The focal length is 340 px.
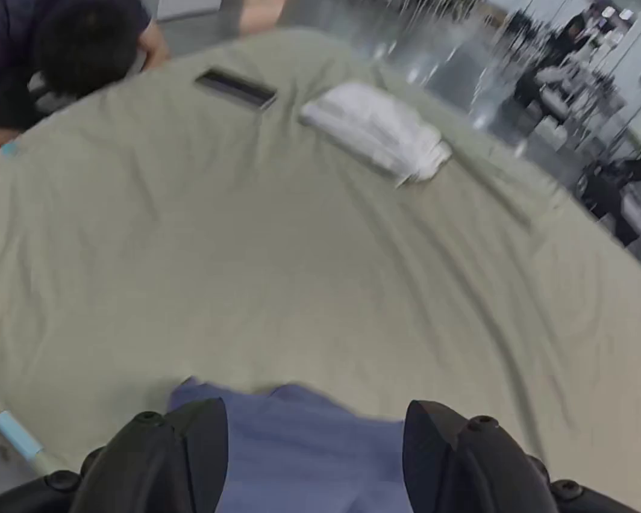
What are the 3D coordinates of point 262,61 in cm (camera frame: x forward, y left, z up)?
(72.2, 13.8, 46.6)

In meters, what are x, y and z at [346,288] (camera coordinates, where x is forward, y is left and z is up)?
(0.416, -0.032, -0.040)

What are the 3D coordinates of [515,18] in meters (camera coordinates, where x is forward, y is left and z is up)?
(4.351, -3.390, 4.141)

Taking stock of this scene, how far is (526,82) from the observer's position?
3085mm

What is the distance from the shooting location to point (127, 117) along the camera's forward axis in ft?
1.546

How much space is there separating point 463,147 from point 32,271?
34.72 inches

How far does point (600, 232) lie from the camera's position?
0.872 metres

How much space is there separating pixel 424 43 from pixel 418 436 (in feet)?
14.287

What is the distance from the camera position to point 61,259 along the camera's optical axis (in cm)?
30.7

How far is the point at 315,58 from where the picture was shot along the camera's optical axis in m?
0.821

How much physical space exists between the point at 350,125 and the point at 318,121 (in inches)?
2.33

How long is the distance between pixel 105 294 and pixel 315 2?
13.444 feet

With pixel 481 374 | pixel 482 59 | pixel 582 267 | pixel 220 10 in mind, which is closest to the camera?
pixel 481 374

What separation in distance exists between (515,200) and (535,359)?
0.416 m

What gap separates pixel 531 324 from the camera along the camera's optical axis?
1.616ft

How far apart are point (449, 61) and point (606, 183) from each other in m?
2.168

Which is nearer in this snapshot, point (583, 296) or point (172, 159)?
point (172, 159)

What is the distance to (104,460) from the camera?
60 millimetres

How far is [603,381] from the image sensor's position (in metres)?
0.481

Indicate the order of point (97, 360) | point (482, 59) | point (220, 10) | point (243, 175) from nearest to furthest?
point (97, 360) → point (243, 175) → point (220, 10) → point (482, 59)

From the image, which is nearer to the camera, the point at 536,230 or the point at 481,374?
the point at 481,374

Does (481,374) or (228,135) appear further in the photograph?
(228,135)

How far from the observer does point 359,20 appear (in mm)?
3167
